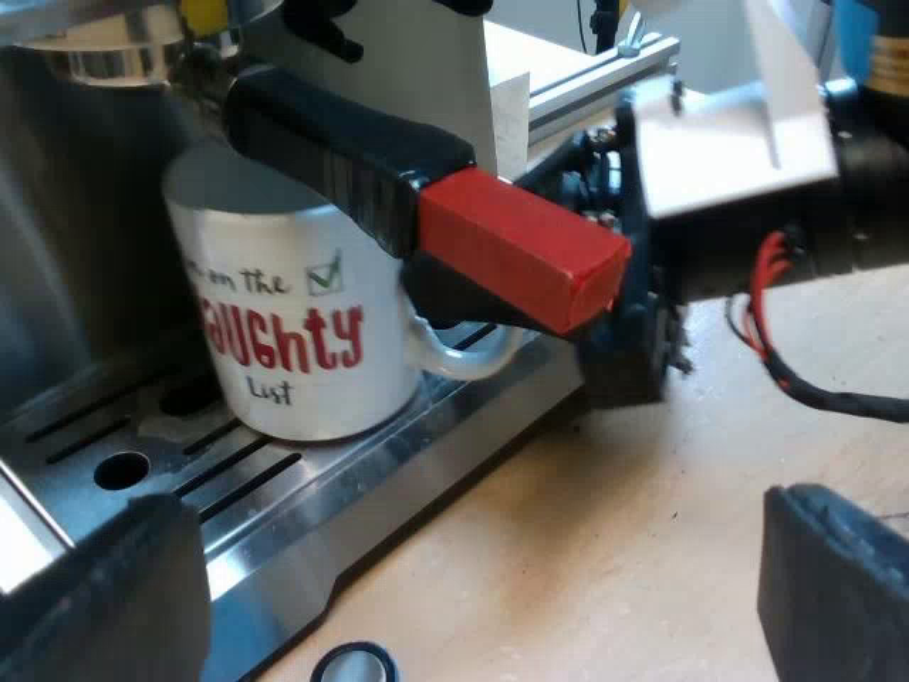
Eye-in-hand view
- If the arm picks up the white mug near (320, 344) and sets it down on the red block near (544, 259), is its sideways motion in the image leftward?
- no
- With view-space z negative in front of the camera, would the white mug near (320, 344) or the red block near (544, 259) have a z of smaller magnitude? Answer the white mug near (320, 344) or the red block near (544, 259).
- the red block
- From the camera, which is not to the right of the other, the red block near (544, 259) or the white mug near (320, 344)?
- the white mug
